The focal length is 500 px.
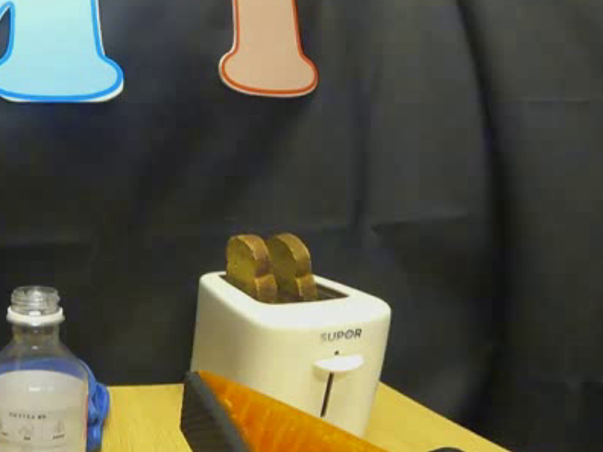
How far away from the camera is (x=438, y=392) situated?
748 millimetres

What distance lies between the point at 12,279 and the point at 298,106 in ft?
1.382

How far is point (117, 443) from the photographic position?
0.386 metres

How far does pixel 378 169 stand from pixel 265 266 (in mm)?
325

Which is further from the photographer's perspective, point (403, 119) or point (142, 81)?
point (403, 119)

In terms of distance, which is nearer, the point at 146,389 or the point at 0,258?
the point at 0,258

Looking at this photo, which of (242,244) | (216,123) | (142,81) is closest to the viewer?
(242,244)

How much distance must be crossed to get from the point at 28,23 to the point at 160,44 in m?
0.156

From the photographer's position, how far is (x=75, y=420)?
0.721 ft

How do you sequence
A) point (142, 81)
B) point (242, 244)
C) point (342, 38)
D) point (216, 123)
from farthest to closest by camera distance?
point (342, 38)
point (216, 123)
point (142, 81)
point (242, 244)

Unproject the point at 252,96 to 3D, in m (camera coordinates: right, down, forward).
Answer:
(-0.053, -0.178, 0.576)

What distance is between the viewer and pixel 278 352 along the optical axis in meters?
0.331

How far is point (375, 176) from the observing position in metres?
0.670

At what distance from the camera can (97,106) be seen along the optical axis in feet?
1.524

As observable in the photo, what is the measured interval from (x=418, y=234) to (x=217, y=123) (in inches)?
13.52

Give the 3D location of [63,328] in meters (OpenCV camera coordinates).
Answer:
(-0.251, 0.135, 0.474)

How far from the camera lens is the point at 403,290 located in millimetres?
694

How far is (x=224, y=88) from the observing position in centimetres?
55.3

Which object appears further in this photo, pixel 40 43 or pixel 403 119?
pixel 403 119

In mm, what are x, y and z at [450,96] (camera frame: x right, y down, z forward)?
(257, -210, 727)

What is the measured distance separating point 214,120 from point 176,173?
86 mm

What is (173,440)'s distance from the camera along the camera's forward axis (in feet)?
1.343

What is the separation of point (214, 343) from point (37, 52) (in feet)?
1.265
